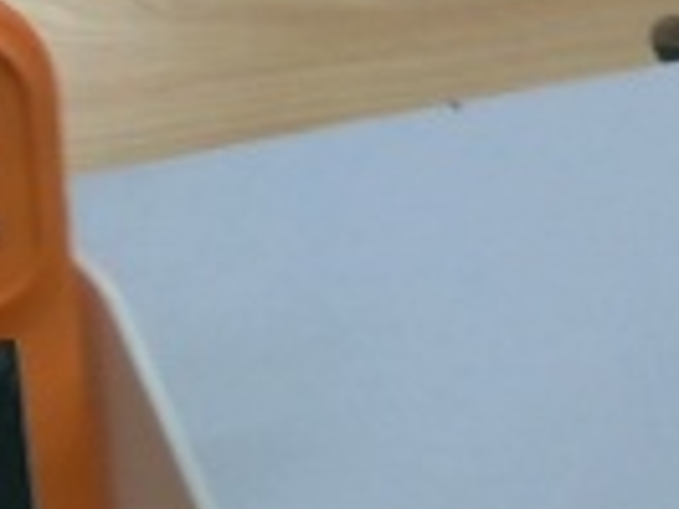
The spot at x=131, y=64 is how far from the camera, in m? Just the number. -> 0.394
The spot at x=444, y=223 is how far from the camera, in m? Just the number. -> 0.357
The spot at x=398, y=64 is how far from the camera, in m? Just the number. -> 0.429
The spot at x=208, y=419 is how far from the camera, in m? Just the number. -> 0.294
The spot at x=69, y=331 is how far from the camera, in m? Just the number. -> 0.186
